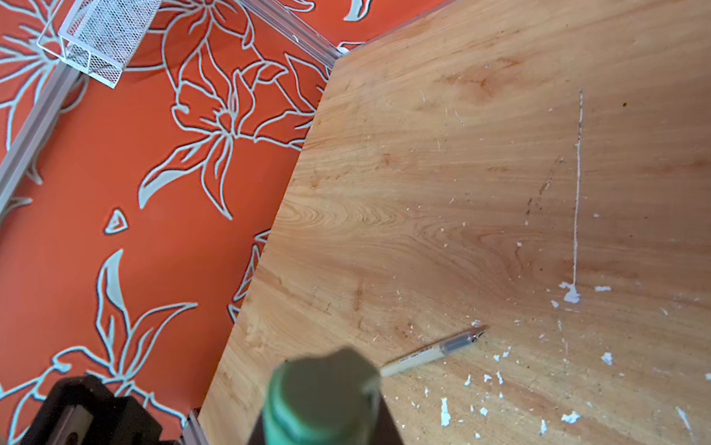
Which one's further back, pixel (x=543, y=201) or pixel (x=239, y=320)?
Pixel (x=239, y=320)
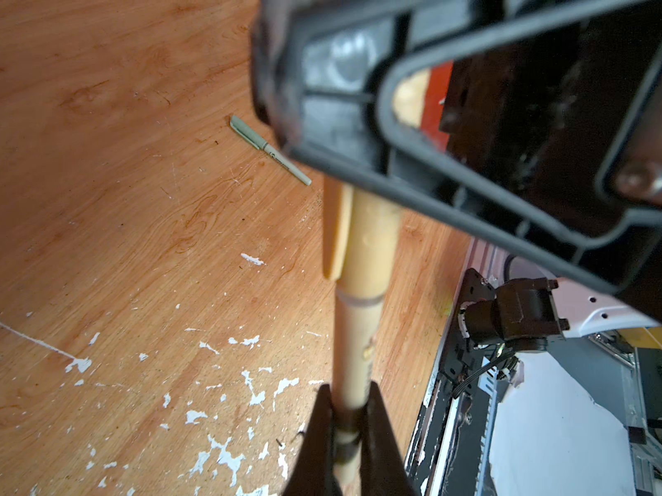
Which one's further back, pixel (x=461, y=436) or pixel (x=567, y=335)?
Pixel (x=461, y=436)
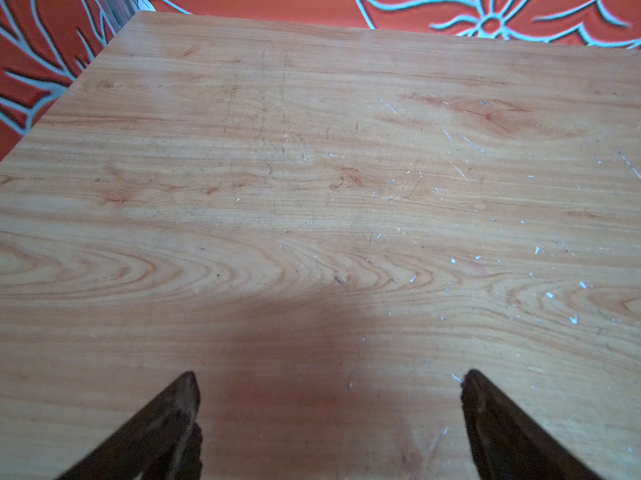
Which one's further back, pixel (x=103, y=31) or pixel (x=394, y=372)?
Pixel (x=103, y=31)
